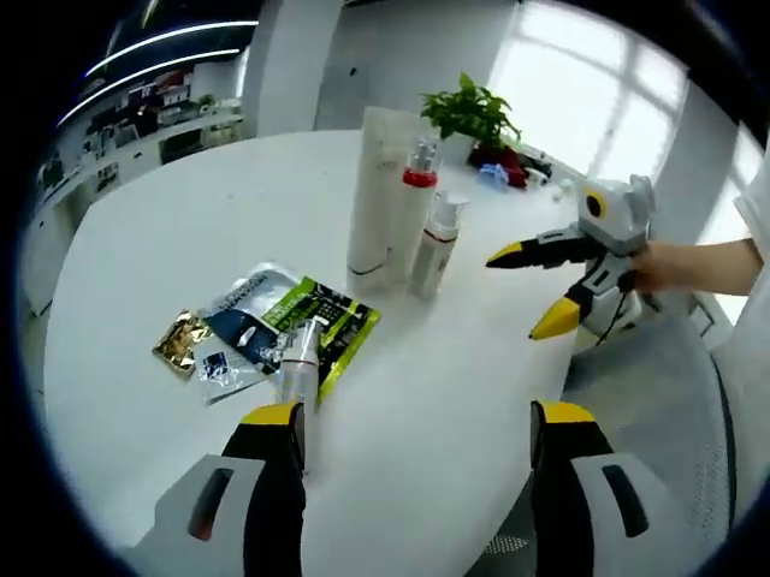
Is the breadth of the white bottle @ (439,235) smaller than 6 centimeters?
yes
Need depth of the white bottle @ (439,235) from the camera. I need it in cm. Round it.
23 centimeters
